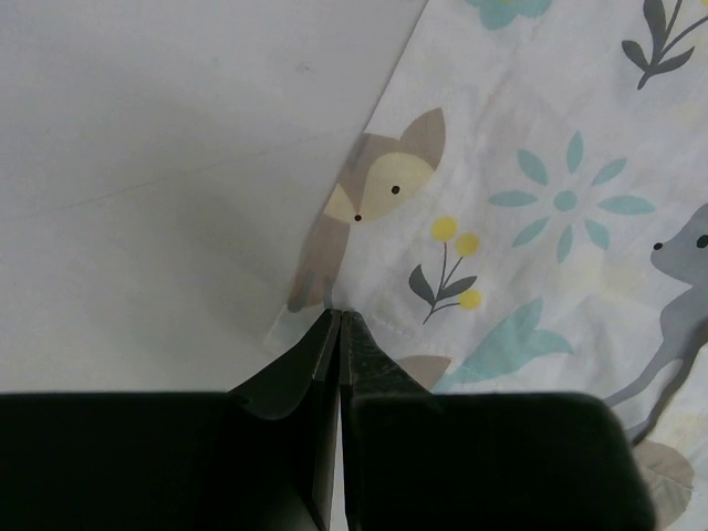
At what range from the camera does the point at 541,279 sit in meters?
0.129

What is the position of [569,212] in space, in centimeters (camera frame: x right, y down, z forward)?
(6.4, -1.8, 12.9)

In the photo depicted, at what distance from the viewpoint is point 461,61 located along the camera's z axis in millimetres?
130

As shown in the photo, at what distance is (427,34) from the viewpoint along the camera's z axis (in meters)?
0.130

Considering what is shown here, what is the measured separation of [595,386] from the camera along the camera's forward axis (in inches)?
5.17

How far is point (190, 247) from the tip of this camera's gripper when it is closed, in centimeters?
5.9

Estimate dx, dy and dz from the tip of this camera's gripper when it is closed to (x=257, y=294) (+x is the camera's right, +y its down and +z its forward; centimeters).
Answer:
(-2.9, -0.8, 0.3)

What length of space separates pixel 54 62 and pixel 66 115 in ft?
0.057

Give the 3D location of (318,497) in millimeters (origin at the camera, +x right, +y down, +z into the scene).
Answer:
(-7, 38, 73)

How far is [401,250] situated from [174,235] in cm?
8.0

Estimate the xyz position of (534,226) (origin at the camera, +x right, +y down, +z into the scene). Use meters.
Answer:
(0.054, -0.014, 0.131)

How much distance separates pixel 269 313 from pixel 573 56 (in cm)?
12.5

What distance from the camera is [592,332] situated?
0.129m

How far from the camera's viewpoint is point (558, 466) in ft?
0.099

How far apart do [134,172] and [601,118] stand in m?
0.152

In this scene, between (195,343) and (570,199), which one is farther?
(195,343)

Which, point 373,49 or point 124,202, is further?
point 124,202

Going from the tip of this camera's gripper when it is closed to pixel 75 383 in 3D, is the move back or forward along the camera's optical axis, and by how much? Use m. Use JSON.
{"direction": "forward", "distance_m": 0.021}

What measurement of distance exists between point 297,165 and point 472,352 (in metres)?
0.083

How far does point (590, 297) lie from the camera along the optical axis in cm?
12.8

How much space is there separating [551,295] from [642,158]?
4.8cm

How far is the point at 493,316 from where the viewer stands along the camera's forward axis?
0.436ft

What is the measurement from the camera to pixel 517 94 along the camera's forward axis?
5.08 inches

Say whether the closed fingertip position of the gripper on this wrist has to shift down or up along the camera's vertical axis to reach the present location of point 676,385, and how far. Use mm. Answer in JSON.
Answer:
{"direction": "down", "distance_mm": 19}
